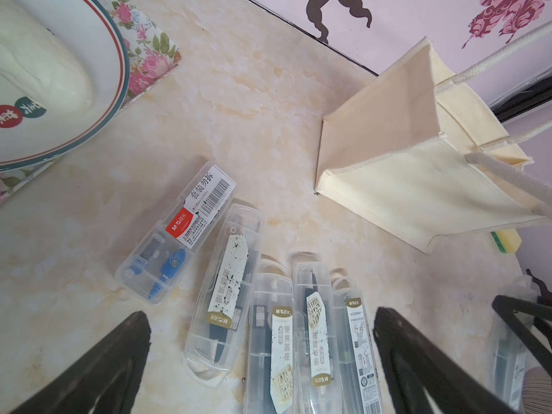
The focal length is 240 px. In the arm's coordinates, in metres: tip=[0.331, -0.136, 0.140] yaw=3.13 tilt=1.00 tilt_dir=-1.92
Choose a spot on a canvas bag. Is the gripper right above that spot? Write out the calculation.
Canvas bag: at (403, 138)
Spot straight below the gripper: (191, 321)
Gap right in the image ≈ 0.154 m
Gap up in the image ≈ 0.144 m
Image right, in the arm's axes = (cos(yaw), sin(yaw)) = (cos(3.13), sin(3.13)) = (-1.000, 0.012)
Image up, in the arm's axes = (-sin(yaw), cos(yaw)) = (-0.012, -1.000)
Move = gap right · image right + gap up · image up = 0.154 · (-1.000, 0.012) + 0.144 · (-0.012, -1.000) = (-0.156, -0.142) m
Goal = tip + move = (0.331, -0.136) + (-0.156, -0.142) = (0.175, -0.278) m
Length of the move = √((-0.156)² + (-0.142)²) = 0.211 m
Lined up (within 0.02 m)? 0.211 ≥ 0.02, so no
